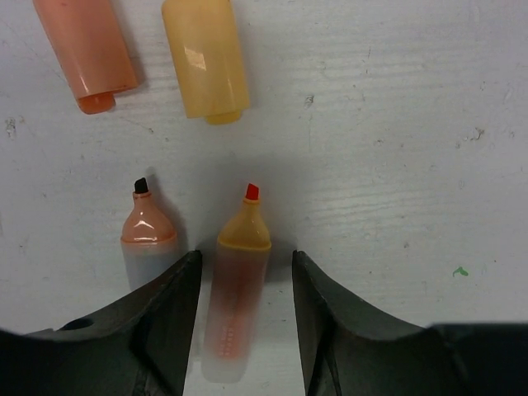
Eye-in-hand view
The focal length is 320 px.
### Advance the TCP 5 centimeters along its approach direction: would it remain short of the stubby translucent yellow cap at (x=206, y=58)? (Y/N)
N

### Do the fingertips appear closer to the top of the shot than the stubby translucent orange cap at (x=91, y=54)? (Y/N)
N

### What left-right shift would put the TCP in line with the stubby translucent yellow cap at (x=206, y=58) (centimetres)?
1.3 centimeters left

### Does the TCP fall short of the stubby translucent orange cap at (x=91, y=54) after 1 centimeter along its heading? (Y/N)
Y

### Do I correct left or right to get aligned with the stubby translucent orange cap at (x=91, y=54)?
left

